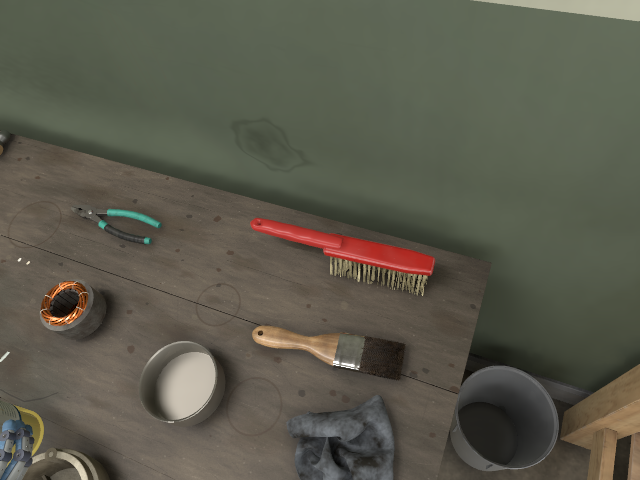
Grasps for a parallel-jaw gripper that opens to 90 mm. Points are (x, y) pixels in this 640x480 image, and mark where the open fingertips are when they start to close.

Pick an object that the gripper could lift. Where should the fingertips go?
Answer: [[340, 272], [353, 233]]

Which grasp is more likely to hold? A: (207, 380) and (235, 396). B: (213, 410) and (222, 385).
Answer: A

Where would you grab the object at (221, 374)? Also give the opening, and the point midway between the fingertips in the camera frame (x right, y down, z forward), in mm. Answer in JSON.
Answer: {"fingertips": [[206, 396], [225, 408]], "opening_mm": 33, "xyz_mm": [-145, 225, 687]}

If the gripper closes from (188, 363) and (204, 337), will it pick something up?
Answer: Yes

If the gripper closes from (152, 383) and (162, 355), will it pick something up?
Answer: No

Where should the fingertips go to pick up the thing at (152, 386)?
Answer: [[144, 422], [166, 398]]

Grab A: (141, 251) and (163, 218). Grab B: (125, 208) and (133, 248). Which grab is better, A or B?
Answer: B

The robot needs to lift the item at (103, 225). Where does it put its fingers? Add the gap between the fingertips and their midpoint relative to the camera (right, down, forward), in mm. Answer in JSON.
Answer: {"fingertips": [[101, 237], [121, 207]], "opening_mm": 67, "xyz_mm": [-370, -31, 880]}

